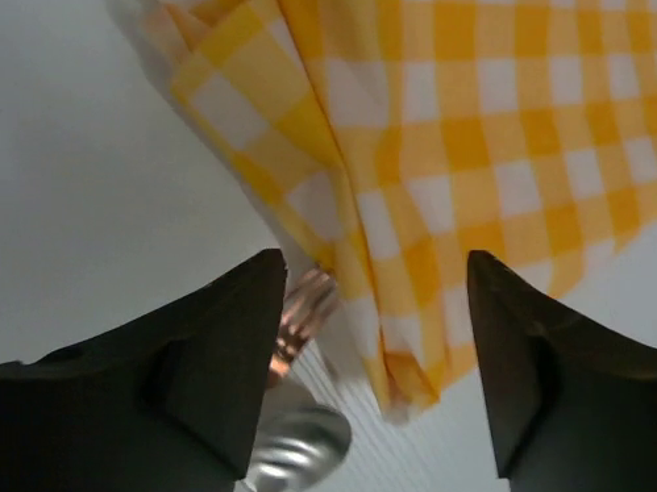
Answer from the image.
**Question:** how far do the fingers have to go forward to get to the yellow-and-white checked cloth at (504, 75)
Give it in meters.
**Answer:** 0.127 meters

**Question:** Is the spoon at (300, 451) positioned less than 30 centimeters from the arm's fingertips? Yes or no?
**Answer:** Yes

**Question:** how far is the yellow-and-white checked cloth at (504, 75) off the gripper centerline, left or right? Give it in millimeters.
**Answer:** 57 millimeters right

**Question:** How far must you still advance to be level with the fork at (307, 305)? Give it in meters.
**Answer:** 0.025 meters

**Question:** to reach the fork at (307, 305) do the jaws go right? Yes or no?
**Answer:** No

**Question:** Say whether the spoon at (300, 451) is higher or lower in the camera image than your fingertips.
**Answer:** Lower

